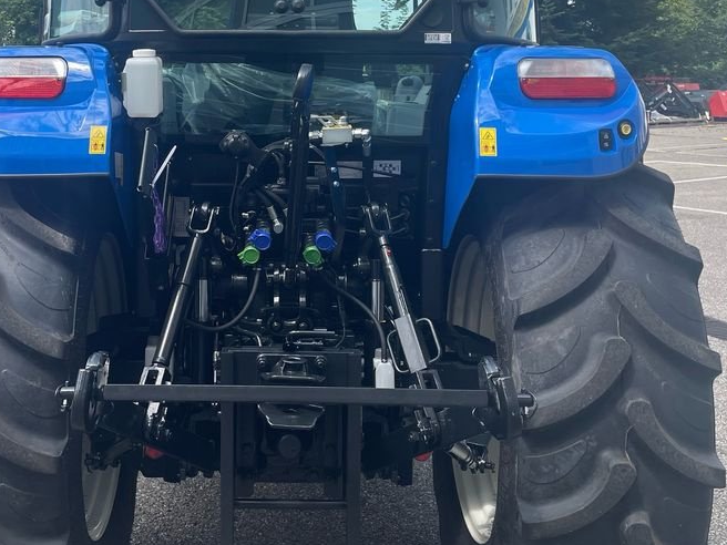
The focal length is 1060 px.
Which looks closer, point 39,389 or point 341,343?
point 39,389

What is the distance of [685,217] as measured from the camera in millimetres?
13033

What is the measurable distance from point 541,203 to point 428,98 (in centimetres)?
63

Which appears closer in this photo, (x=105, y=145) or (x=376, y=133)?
(x=105, y=145)

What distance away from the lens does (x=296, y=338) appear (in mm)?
3013

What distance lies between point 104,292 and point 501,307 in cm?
114

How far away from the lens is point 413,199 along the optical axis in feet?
11.3

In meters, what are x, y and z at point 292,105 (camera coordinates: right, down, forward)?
(-0.22, -0.51, 3.22)

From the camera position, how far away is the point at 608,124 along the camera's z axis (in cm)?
280

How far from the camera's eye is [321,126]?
3.19 meters

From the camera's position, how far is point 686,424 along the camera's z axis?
2658mm

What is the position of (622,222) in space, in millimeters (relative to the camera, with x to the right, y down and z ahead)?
(666, -133, 2827)

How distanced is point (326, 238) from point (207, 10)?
0.80m

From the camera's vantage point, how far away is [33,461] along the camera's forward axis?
8.10 feet

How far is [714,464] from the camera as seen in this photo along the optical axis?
105 inches

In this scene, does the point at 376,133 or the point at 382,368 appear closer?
the point at 382,368

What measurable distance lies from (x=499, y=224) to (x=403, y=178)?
588mm

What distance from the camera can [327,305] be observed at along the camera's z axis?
10.6 feet

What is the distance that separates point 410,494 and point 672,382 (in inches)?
68.4

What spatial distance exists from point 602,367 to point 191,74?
154 centimetres

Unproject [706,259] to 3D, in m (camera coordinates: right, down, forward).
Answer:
(3.10, -0.13, 10.01)
